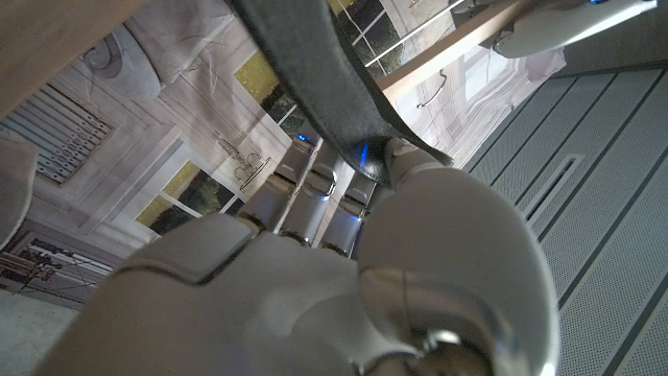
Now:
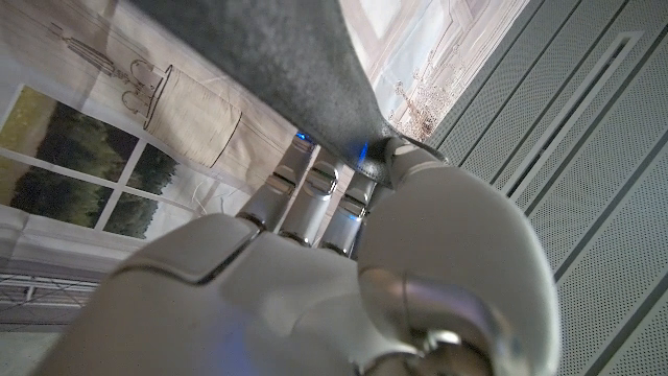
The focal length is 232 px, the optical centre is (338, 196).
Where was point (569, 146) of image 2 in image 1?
[535, 235]
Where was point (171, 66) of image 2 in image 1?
[270, 157]
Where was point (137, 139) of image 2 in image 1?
[233, 195]
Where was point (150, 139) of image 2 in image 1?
[241, 196]
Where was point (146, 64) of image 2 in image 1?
[257, 155]
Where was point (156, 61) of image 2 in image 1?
[263, 154]
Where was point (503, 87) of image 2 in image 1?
[484, 179]
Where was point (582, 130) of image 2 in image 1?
[545, 222]
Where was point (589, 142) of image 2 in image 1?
[550, 233]
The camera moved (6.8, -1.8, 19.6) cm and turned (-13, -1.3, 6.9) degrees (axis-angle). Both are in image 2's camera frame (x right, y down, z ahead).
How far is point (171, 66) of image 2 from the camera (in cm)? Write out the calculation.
Match in image 1: (270, 157)
Lens distortion: small, but non-square pixels can throw off triangulation
Depth ≈ 32.8 cm
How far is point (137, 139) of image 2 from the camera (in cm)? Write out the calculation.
Match in image 1: (233, 195)
Lens distortion: small
With the camera's turn undone = (233, 195) rotated by (13, 1.3, -6.9) degrees = (235, 154)
Shift in x = 235 − 137 = 98 px
Pixels from centre = 235 − 338 = -103 px
Depth = (focal length × move right − pixels from centre × move ahead) ÷ shift = (232 × 6.8 − (-103) × 19.6) ÷ 98 = (1577.6 − (-2018.8)) ÷ 98 = 3596.4 ÷ 98 = 36.7 cm
